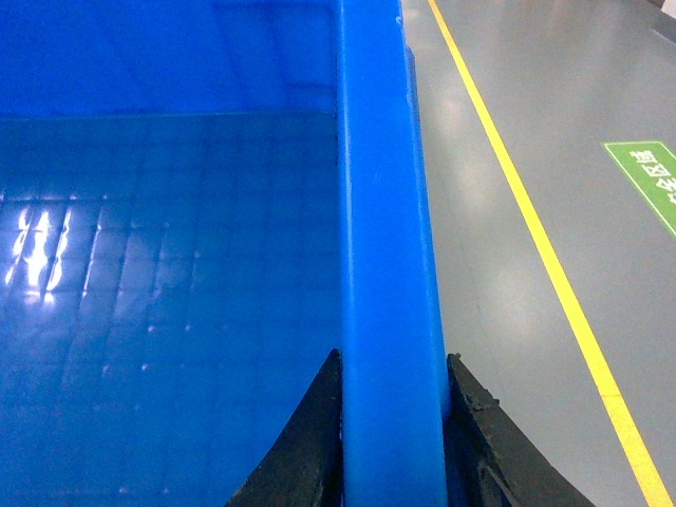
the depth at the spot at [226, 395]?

21.8 cm

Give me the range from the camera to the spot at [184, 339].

23.0 cm

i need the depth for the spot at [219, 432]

21.0 cm

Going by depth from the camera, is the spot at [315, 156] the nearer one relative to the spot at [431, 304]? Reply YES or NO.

NO

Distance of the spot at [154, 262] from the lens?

24.9 cm

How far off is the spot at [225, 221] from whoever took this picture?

25.7 cm

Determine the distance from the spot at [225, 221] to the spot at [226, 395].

10.3 cm

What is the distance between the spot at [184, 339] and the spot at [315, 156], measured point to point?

13.6 cm

